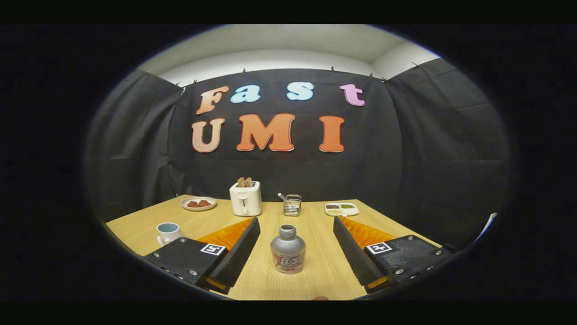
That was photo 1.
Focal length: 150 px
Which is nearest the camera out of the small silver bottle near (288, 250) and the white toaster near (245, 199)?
small silver bottle

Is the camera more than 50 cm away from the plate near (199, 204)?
yes

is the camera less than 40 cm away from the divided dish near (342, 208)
no

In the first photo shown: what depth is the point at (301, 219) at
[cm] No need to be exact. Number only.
67

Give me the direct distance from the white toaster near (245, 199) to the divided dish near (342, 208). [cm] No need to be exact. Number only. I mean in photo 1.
54

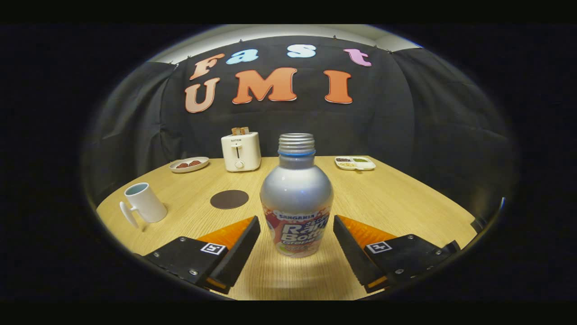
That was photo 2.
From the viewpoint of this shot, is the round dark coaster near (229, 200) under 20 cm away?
no

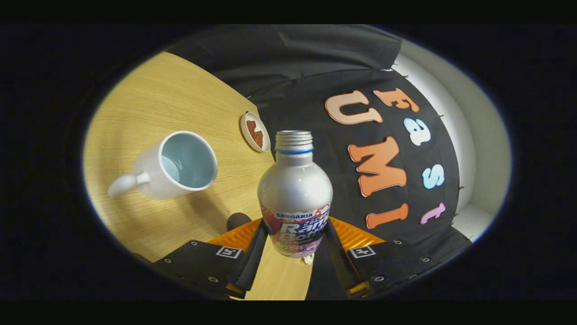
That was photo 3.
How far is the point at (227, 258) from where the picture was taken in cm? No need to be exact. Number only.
6

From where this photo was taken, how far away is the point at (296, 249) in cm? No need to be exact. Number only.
13

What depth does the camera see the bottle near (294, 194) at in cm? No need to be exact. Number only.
10

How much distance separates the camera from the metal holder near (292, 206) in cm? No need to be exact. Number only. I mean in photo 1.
73

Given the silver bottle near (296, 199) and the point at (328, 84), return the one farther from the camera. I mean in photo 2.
point at (328, 84)

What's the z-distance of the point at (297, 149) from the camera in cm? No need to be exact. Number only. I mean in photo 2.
12

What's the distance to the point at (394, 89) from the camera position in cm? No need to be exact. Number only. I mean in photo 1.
81

